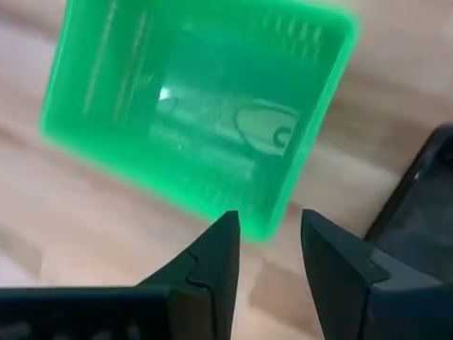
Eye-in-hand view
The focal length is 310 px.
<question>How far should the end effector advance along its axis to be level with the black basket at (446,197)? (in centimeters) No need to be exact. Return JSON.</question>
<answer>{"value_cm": 8}</answer>
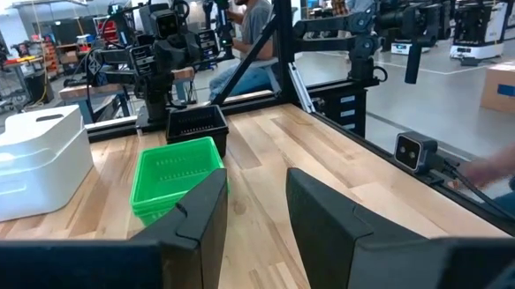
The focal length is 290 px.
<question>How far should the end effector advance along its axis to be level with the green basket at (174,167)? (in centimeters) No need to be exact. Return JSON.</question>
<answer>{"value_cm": 32}</answer>
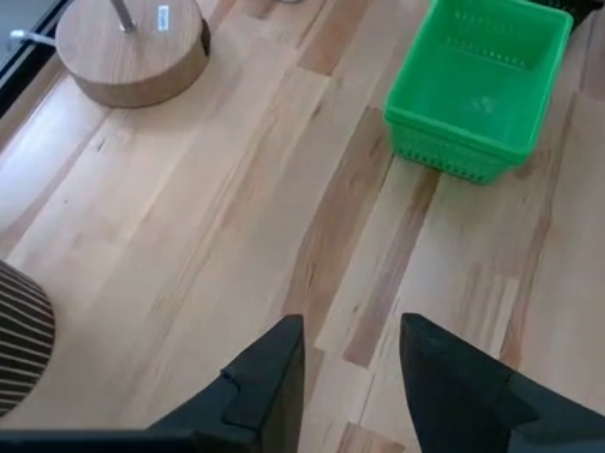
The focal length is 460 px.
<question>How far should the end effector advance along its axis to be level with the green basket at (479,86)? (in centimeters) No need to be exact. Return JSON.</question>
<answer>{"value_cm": 37}</answer>
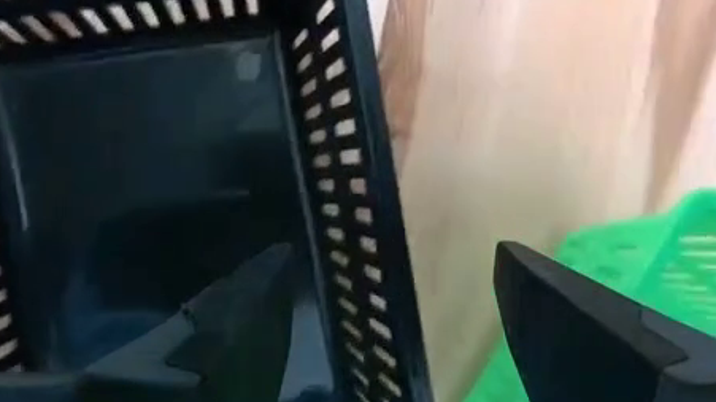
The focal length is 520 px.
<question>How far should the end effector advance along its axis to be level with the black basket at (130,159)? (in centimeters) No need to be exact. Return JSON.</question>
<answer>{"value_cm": 5}</answer>
